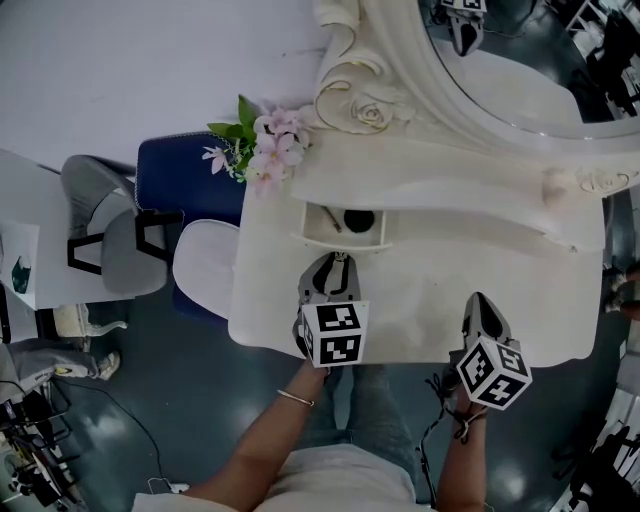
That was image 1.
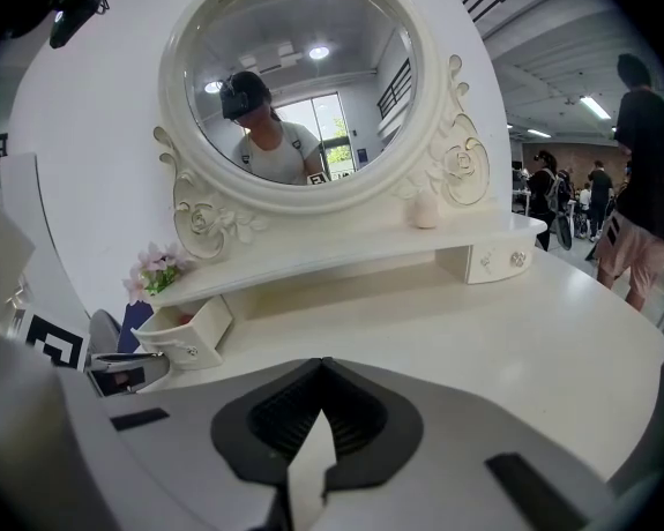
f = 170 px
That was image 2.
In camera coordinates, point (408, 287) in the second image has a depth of two hundred eighty-three millimetres.
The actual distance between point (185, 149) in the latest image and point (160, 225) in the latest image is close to two hundred nineteen millimetres.
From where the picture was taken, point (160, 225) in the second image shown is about three hundred twenty-two millimetres away.
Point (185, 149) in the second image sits two hundred twenty-six millimetres from the camera.
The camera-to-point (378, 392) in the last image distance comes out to sixty-three millimetres.
